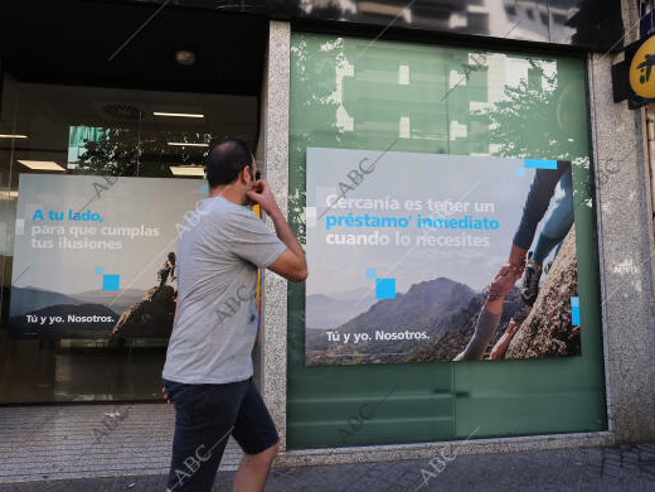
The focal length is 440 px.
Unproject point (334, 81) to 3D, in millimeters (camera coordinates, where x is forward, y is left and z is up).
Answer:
(4286, -63, 1601)

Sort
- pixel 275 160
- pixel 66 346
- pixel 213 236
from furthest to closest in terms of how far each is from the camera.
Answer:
pixel 66 346 → pixel 275 160 → pixel 213 236

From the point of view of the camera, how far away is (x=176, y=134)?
231 inches

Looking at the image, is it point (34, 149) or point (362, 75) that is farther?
point (34, 149)

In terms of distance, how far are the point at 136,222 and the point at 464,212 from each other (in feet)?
12.6

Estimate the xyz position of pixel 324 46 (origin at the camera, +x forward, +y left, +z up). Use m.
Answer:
(4.30, 0.03, 1.95)

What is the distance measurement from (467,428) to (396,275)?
1627 millimetres

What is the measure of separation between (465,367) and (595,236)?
1.93 m

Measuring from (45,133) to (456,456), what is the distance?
19.5 feet

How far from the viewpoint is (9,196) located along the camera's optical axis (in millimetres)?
5080

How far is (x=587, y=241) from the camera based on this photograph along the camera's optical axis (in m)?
4.59

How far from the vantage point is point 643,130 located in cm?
474

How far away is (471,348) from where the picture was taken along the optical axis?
419 cm

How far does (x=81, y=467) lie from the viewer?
3.61 meters

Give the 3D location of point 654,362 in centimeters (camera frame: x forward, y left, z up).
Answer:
(450, -326, -117)

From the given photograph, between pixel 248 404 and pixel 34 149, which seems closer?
pixel 248 404

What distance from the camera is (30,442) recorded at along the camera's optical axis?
13.5ft

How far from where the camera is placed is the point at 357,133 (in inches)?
168

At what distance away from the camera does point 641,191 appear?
4.65 m

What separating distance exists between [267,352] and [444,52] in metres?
3.45

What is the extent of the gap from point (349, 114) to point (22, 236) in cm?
405

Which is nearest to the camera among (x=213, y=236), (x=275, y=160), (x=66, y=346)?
(x=213, y=236)

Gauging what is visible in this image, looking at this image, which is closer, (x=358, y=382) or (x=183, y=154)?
(x=358, y=382)
